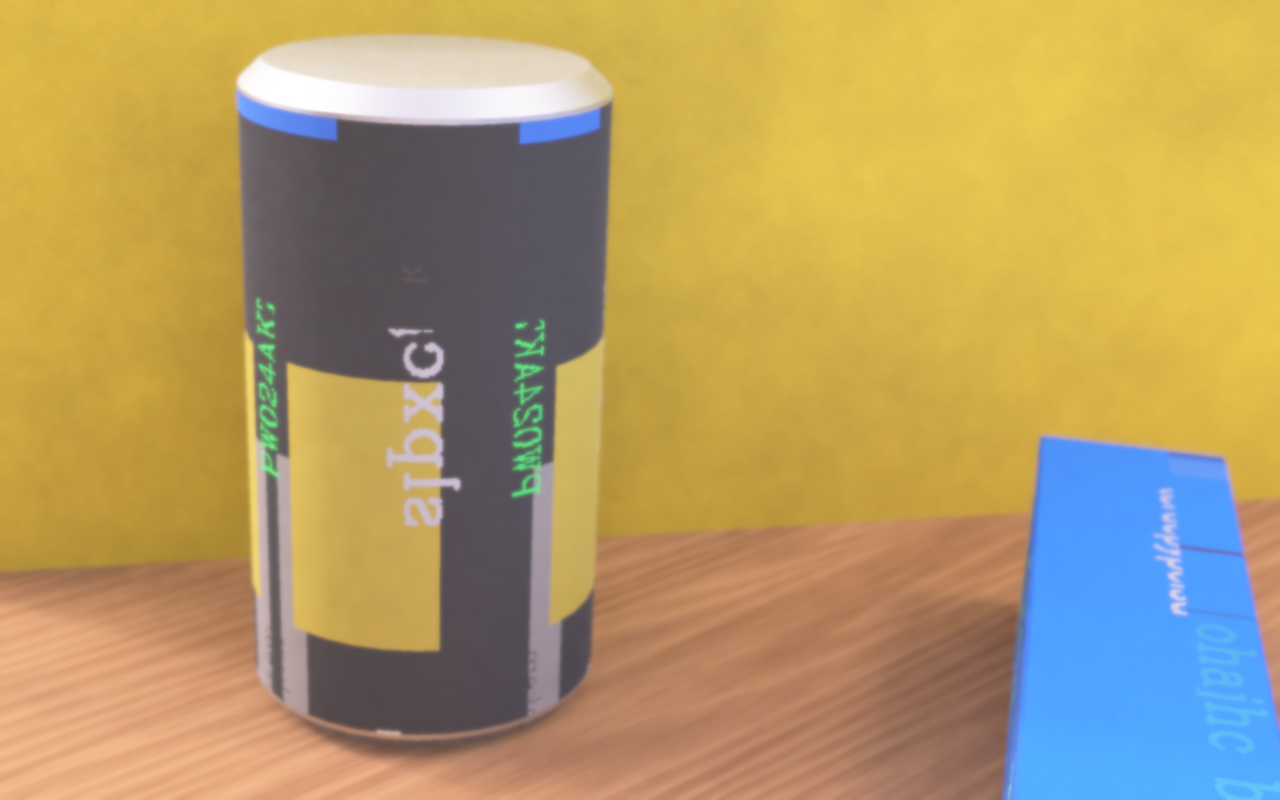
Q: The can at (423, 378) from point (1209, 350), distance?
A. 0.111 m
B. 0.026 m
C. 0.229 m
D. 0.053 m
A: C
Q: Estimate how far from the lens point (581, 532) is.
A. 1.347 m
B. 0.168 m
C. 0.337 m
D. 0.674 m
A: C
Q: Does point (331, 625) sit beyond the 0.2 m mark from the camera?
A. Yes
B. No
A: A
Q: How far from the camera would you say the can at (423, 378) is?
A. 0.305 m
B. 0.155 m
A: A
